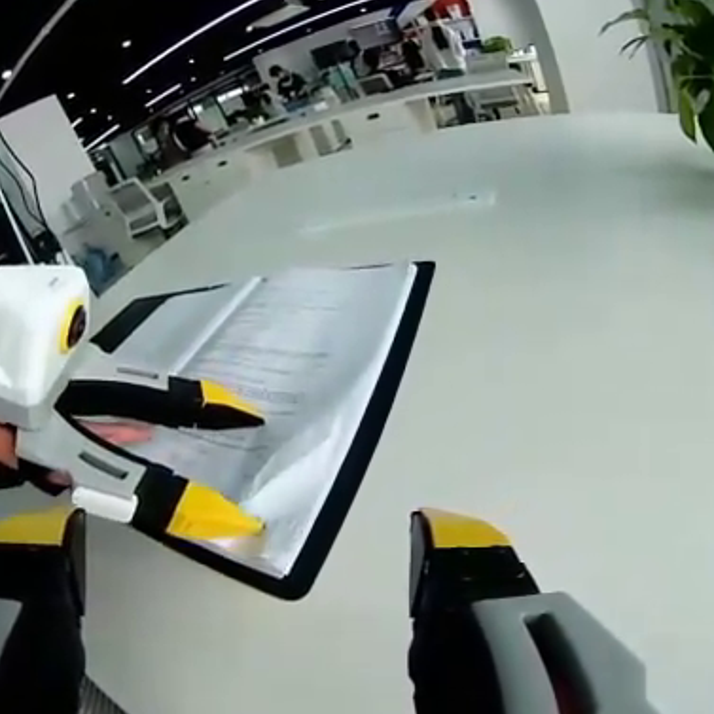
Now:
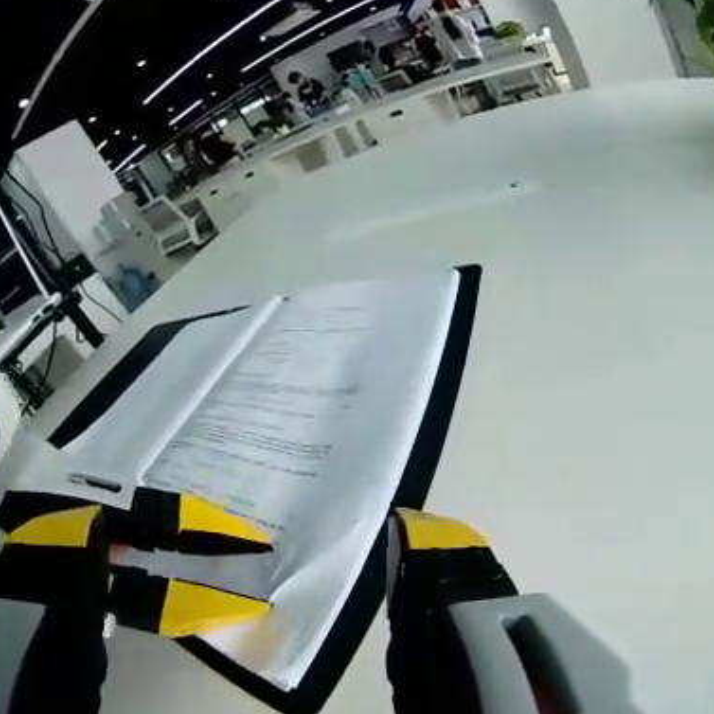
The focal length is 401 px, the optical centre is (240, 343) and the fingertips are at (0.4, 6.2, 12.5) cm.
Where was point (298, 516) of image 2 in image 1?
[280, 443]
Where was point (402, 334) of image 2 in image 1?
[364, 314]
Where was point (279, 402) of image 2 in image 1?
[259, 361]
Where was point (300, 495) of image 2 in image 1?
[281, 429]
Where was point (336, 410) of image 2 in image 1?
[309, 368]
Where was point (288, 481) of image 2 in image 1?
[271, 419]
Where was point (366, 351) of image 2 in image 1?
[334, 325]
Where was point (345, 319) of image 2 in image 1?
[316, 299]
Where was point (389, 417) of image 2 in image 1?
[351, 377]
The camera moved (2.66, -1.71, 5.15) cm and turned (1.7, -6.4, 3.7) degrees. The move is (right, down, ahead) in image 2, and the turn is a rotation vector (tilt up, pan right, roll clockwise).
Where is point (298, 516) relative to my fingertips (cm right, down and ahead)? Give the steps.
Match in image 1: (280, 443)
Lens distortion: too large to triangulate
Depth ≈ 18.1 cm
Right of the camera ≈ 2.8 cm
Down from the camera ≈ 8.4 cm
From the fingertips = (right, down, depth) - fingertips = (2.8, 8.4, 18.1) - (0.4, 6.2, 12.5) = (2.4, 2.2, 5.6) cm
If I closed now, would that point be between the fingertips? no
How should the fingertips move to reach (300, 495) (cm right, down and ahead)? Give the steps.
Match in image 1: (281, 429)
Lens distortion: too large to triangulate
Depth ≈ 19.3 cm
Right of the camera ≈ 3.1 cm
Down from the camera ≈ 7.8 cm
From the fingertips = (right, down, depth) - fingertips = (3.1, 7.8, 19.3) - (0.4, 6.2, 12.5) = (2.7, 1.6, 6.8) cm
If I closed now, would that point be between the fingertips? no
